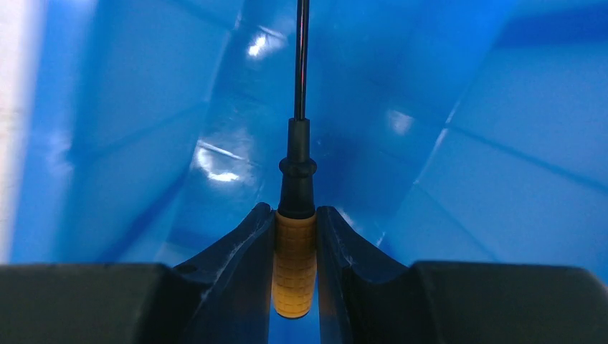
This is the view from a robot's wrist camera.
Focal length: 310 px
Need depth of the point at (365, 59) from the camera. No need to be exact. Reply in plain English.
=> Relative to the camera, the point at (365, 59) sits at a depth of 159 millimetres.
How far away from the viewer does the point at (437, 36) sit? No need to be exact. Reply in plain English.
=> The depth of the point at (437, 36) is 157 millimetres.
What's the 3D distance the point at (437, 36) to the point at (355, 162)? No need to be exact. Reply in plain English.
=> Going straight from the point at (437, 36) to the point at (355, 162) covers 77 millimetres.
